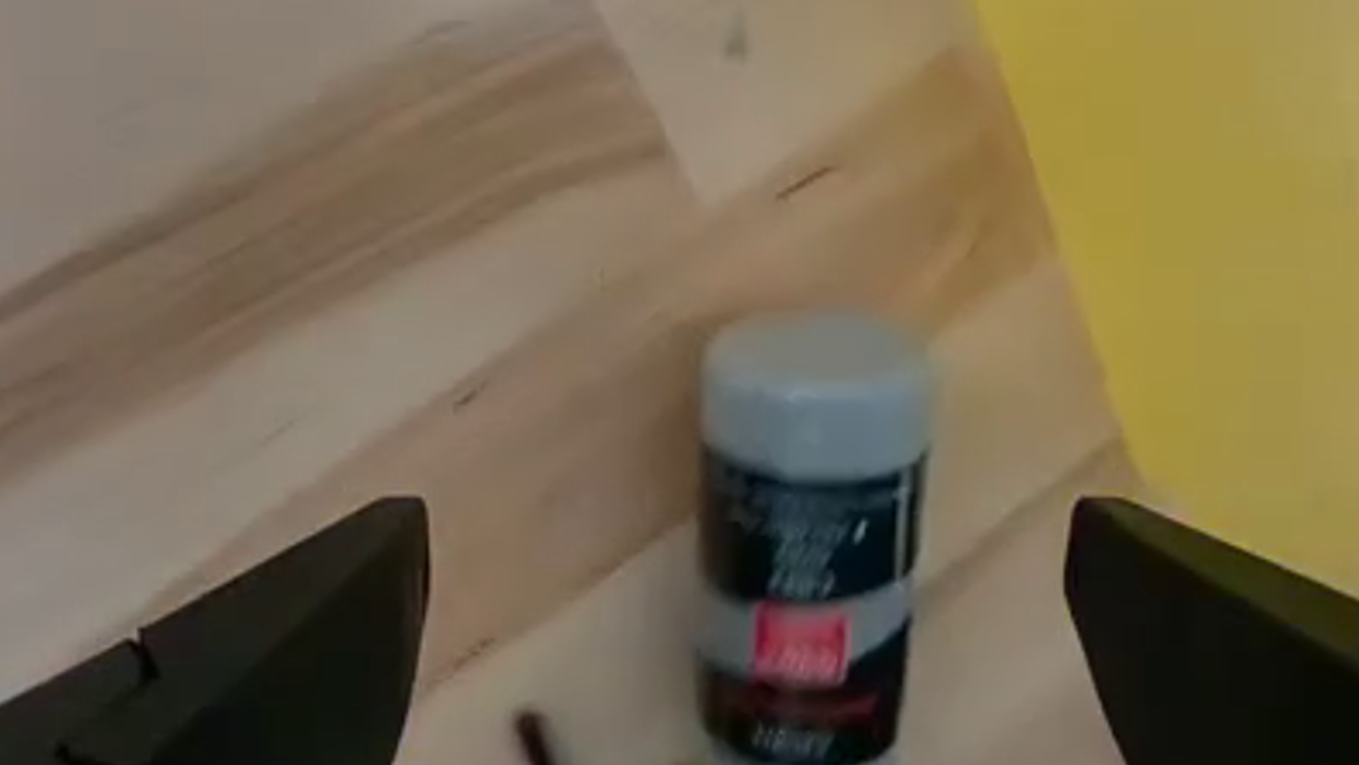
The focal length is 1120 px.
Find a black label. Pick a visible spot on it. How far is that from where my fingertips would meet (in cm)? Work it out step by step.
Where the fingertips would meet: pixel (758, 541), depth ≈ 11.0 cm
Black label: pixel (801, 540), depth ≈ 15.7 cm
Ahead = object depth − fingertip depth = 15.7 − 11.0 = 4.7 cm
Right of the fingertips ≈ 1.0 cm
Down from the fingertips ≈ 0.8 cm
Distance = √(ahead² + right² + down²) = √(4.7² + 1.0² + 0.8²) = 4.9 cm
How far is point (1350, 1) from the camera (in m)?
0.203
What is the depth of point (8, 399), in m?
0.141
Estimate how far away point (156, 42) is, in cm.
13.5
